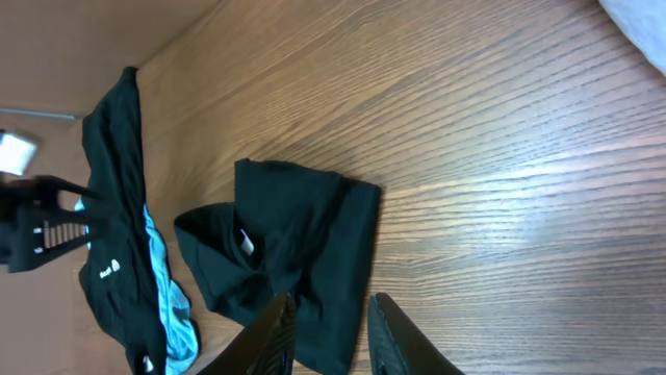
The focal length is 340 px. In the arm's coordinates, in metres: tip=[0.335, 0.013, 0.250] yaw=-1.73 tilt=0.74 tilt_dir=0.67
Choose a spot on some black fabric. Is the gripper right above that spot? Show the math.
Black fabric: pixel (304, 209)
Where the gripper would land: (489, 234)
Offset right in the picture ≈ -0.193 m
Offset up in the picture ≈ 0.020 m
Picture right, in the arm's axes = (cos(yaw), sin(yaw)) = (cos(-1.73), sin(-1.73)) = (-0.159, -0.987)
Picture up, in the arm's axes = (-sin(yaw), cos(yaw)) = (0.987, -0.159)
Move = offset right × picture right + offset up × picture up = -0.193 × (-0.159, -0.987) + 0.020 × (0.987, -0.159) = (0.050, 0.187) m
Goal = tip + move = (0.335, 0.013) + (0.050, 0.187) = (0.385, 0.200) m
Length of the move = √(0.050² + 0.187²) = 0.194 m
Lined up (within 0.02 m)? 0.194 ≥ 0.02, so no
